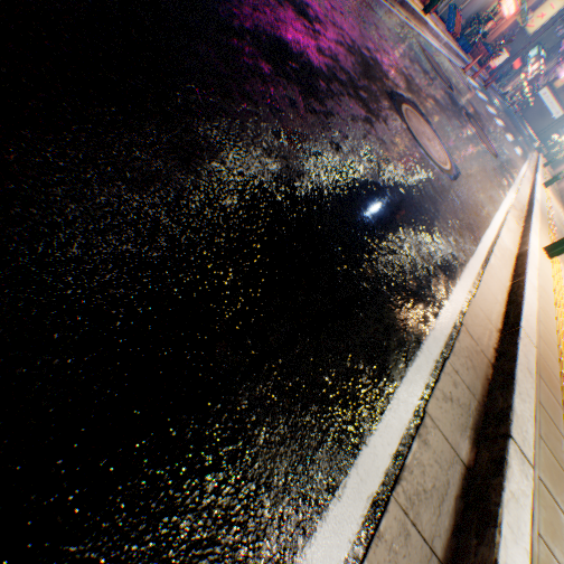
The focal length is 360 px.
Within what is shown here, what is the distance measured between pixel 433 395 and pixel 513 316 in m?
1.80

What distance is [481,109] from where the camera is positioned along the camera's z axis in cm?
1323

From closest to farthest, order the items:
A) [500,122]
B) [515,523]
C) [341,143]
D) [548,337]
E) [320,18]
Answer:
[515,523], [341,143], [548,337], [320,18], [500,122]

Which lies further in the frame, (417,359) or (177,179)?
(417,359)

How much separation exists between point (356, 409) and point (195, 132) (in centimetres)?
142

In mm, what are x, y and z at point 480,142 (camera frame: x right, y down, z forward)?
(4754, -3298, 8434)

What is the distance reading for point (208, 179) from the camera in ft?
5.24

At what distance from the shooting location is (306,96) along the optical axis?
9.02 ft

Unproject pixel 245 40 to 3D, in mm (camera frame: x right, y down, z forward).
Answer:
(-230, -1602, 2527)

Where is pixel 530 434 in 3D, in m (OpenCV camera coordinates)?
(1.46, 0.90, 1.95)

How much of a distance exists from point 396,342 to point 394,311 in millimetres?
220

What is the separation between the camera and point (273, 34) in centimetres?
292

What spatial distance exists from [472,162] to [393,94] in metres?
2.61

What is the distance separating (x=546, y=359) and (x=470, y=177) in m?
3.63

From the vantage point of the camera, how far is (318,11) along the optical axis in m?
4.15

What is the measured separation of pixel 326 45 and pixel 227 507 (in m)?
4.12

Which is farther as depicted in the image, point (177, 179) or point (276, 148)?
point (276, 148)

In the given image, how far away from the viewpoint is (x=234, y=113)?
1.99 meters

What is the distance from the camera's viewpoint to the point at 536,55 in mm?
35912

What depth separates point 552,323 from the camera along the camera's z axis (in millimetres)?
3626

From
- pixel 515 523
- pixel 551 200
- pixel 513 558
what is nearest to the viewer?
pixel 513 558

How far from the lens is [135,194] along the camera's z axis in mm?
1316

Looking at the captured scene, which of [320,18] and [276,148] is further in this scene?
[320,18]
